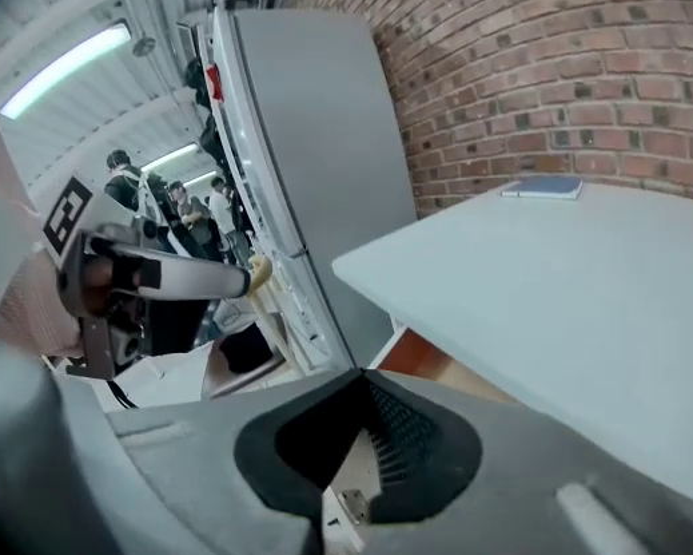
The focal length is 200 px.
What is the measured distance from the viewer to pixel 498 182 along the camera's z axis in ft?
1.595

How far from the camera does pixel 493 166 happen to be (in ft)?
1.560

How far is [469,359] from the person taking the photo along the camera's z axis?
92 millimetres

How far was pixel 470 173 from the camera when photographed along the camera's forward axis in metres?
0.555

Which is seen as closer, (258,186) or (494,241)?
(494,241)

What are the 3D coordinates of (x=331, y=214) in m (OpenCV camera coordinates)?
(-0.049, -0.200, 0.626)

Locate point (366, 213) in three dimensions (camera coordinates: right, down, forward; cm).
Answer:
(6.8, -22.4, 68.1)

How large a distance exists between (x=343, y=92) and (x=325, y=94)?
0.069 metres

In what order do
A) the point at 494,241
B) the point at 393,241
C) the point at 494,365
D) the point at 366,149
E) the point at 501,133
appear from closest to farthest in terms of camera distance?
the point at 494,365, the point at 494,241, the point at 393,241, the point at 501,133, the point at 366,149

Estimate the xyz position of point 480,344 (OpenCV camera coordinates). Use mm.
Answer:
(73, 38, 95)

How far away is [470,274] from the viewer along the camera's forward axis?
0.485 ft

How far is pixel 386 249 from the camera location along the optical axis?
25.9 centimetres

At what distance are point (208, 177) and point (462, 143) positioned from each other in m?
4.847

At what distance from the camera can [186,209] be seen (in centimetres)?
222.3

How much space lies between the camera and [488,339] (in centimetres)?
9.5

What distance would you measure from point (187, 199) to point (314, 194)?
2.722 m

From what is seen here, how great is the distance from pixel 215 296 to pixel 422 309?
0.151 metres

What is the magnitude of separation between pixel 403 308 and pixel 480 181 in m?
0.652

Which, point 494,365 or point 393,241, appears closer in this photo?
point 494,365

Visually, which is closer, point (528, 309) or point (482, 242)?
point (528, 309)

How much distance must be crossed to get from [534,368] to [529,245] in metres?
0.145

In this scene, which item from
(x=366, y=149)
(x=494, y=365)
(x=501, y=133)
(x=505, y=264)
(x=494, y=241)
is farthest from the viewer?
(x=366, y=149)

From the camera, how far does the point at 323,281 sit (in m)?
0.673
